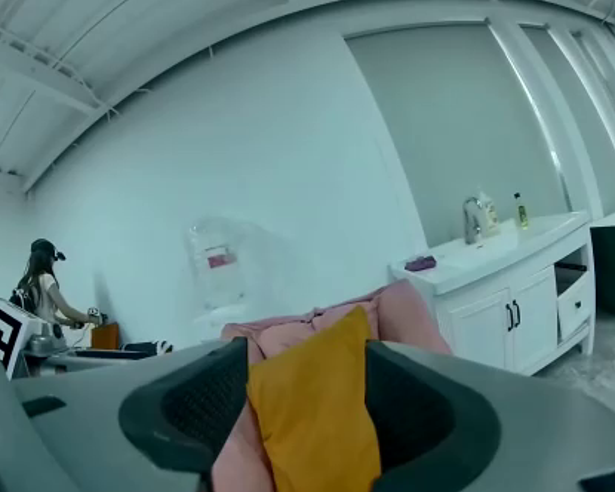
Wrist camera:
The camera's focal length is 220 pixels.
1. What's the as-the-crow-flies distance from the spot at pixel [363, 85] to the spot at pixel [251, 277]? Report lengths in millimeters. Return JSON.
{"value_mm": 1421}
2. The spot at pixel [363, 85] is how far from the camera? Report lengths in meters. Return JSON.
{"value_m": 1.237}
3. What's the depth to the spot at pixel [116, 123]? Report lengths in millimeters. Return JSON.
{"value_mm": 1482}
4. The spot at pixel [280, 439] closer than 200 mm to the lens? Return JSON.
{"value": false}
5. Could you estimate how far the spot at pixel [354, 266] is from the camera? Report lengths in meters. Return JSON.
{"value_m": 1.289}
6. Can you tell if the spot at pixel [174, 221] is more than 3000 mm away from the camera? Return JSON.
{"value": false}
